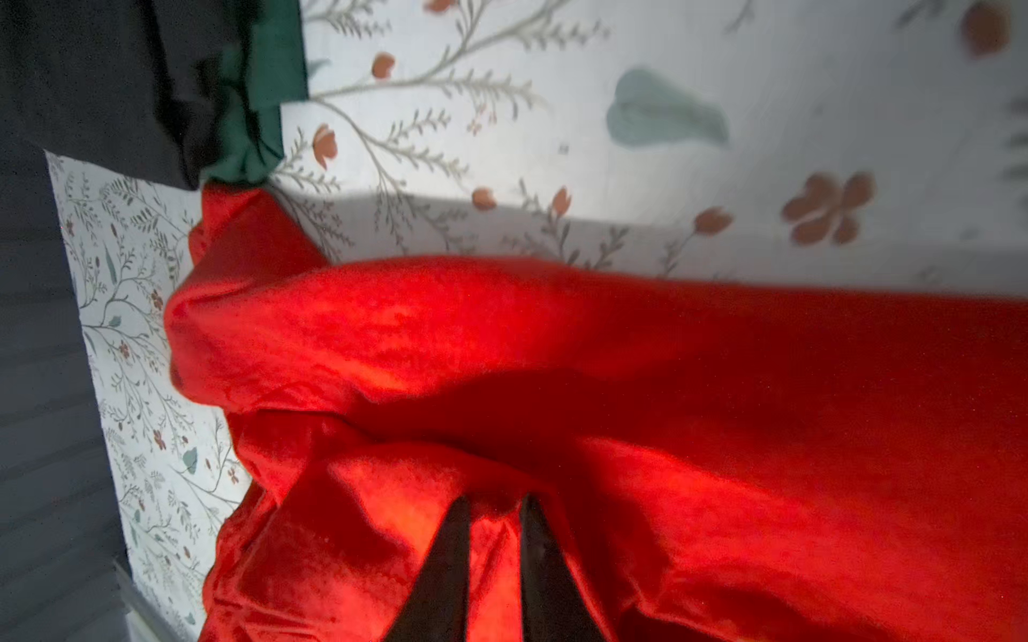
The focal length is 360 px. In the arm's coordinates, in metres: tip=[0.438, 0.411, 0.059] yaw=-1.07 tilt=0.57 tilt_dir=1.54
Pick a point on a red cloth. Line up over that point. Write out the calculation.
Red cloth: pixel (765, 449)
Going straight down, the gripper lands at: (494, 517)
Error right in the picture ≈ 0.059 m
Error up in the picture ≈ 0.022 m
Picture right, in the arm's axes = (cos(yaw), sin(yaw)) = (cos(-1.07), sin(-1.07)) = (0.480, -0.877)
Picture up, in the arm's axes = (-sin(yaw), cos(yaw)) = (0.877, 0.480)
Move = error right × picture right + error up × picture up = 0.059 × (0.480, -0.877) + 0.022 × (0.877, 0.480) = (0.048, -0.041) m
Target = tip + move = (0.438, 0.411) + (0.048, -0.041) = (0.486, 0.370) m
Length of the move = √(0.048² + (-0.041)²) = 0.063 m
Lined up to begin with (within 0.02 m)? 0.063 ≥ 0.02, so no
